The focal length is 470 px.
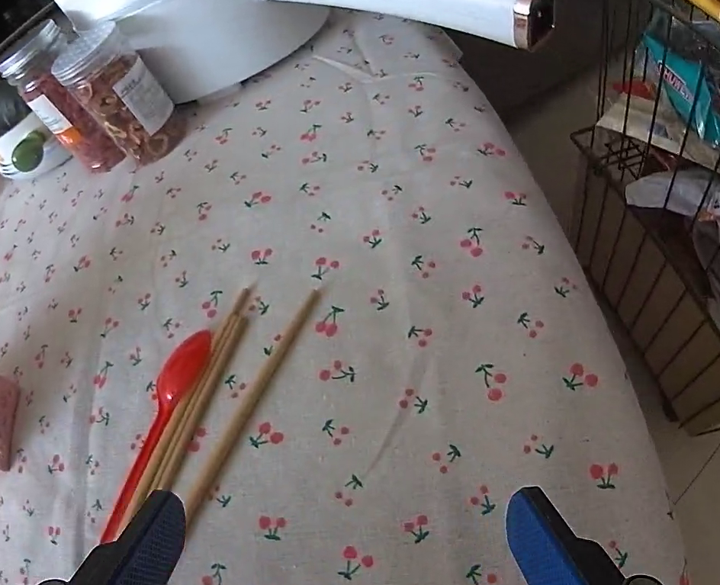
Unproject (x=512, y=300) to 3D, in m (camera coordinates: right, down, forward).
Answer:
(0.073, 0.003, 0.220)

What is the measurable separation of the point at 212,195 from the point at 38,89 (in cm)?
18.2

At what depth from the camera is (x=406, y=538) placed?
176 millimetres

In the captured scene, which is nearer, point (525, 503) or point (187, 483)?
point (525, 503)

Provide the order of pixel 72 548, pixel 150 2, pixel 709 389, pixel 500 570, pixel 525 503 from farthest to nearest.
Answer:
pixel 709 389
pixel 150 2
pixel 72 548
pixel 500 570
pixel 525 503

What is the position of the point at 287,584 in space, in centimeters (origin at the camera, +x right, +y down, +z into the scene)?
(-3.2, 12.7, 17.6)

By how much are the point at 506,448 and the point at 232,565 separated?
136 millimetres

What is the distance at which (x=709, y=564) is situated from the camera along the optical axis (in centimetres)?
35.4

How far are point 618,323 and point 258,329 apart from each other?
1.449 feet

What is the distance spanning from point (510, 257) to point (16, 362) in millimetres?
350

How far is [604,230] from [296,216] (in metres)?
0.32

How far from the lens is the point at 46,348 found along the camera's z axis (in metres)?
0.29

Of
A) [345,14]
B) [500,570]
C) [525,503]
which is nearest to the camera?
[525,503]

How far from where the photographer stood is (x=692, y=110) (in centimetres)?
22.5

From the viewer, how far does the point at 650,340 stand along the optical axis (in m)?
0.41

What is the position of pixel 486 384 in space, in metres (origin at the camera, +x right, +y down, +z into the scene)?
(0.057, 0.040, 0.202)

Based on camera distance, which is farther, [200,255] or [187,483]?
[200,255]

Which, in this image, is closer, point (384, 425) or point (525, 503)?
point (525, 503)

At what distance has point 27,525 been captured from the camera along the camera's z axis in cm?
21.7

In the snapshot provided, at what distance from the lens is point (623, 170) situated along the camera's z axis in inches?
14.44

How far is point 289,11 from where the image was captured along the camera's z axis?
33.2 centimetres

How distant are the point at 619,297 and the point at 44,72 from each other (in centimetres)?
56.9

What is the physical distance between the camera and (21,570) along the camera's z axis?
0.20m
